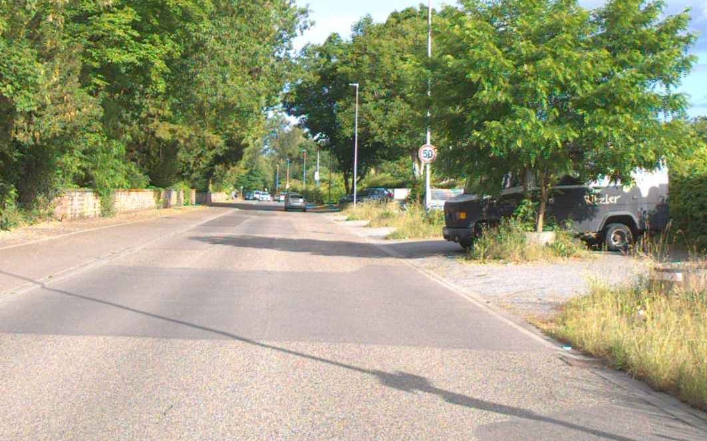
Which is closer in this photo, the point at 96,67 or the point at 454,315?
the point at 454,315

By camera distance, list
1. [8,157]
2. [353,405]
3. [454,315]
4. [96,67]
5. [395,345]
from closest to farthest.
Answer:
[353,405]
[395,345]
[454,315]
[8,157]
[96,67]

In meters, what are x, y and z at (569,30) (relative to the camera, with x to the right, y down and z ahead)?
(4.23, -3.56, 21.46)

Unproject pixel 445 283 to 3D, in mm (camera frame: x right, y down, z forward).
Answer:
(1516, 991, 17870)

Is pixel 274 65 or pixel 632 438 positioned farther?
pixel 274 65

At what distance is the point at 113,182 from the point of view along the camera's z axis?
50.7 m

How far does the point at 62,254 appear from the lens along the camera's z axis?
20.5 meters

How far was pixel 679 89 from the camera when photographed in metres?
22.9

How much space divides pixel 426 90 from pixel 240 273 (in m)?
7.78

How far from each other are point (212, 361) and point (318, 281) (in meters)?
7.84

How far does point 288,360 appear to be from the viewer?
30.9ft

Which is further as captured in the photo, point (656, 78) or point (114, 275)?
point (656, 78)

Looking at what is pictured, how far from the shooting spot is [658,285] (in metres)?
13.9

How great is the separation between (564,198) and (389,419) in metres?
19.5

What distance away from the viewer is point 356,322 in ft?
40.0

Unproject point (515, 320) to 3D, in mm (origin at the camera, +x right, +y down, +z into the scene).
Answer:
(1954, 1156, 13175)

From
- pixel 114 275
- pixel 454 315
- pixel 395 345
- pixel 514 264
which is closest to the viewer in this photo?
pixel 395 345

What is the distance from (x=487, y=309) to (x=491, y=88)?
827 cm

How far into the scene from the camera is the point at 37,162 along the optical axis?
3666cm

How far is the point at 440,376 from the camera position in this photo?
8.87 meters

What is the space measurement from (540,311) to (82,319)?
5.90 m

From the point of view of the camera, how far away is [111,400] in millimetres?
7632

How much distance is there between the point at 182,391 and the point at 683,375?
3927 mm
